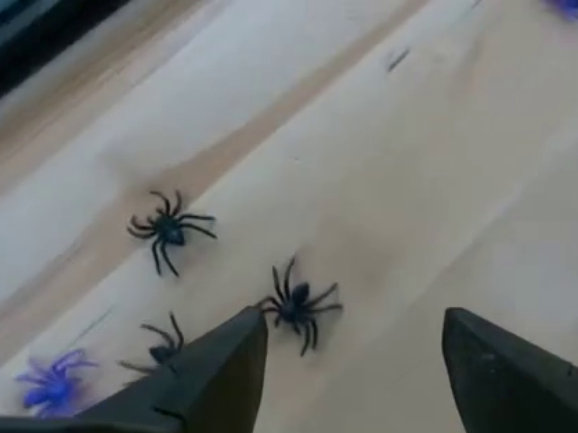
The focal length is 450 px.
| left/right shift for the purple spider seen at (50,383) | Left by 107 millimetres |
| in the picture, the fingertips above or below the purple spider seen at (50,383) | Above |
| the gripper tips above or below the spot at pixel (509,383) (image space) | Above |
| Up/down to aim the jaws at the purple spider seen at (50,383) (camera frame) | Down |
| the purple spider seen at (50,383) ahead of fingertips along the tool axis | 37 millimetres |
